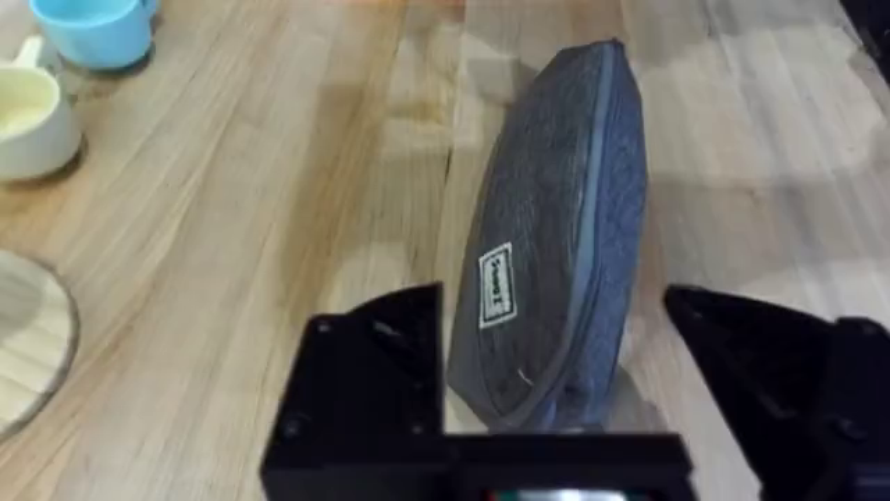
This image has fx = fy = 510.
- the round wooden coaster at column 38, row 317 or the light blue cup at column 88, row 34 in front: round wooden coaster
